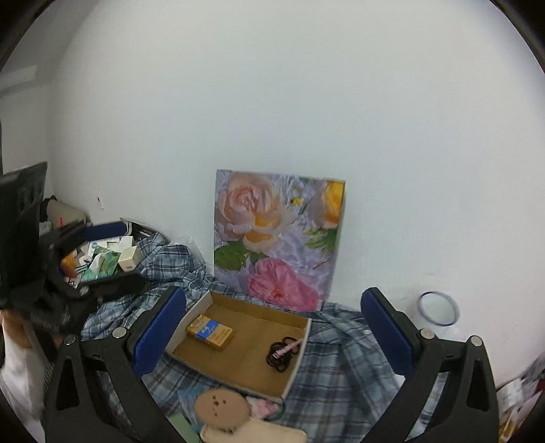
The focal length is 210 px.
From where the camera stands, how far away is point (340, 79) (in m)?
0.312

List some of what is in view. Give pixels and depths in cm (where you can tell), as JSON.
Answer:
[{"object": "open cardboard box", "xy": [245, 354], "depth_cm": 34.6}, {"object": "white enamel mug", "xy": [438, 308], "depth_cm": 32.2}, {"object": "blue plaid shirt", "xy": [341, 358], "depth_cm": 32.4}, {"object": "beige plush toy", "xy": [221, 406]}]

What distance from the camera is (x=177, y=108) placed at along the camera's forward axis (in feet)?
1.521

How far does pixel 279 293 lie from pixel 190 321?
210 mm

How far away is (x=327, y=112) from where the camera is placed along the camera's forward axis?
0.349 m

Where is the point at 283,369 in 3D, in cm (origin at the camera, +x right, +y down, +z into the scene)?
(2.1, 25.4, 31.3)

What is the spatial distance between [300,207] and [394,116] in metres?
0.262

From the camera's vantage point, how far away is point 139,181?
627 millimetres

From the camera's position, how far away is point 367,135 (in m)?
0.338

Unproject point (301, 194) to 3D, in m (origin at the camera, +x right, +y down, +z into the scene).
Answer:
(0.057, -0.064, 0.396)

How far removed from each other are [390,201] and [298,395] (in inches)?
15.73

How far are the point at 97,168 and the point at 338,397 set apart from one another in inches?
49.47

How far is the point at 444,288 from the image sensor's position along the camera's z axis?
1.224 feet

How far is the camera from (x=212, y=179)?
0.502m

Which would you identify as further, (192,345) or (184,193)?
(184,193)

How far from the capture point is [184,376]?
0.290 metres

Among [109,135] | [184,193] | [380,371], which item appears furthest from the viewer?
[109,135]

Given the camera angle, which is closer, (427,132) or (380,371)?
(380,371)
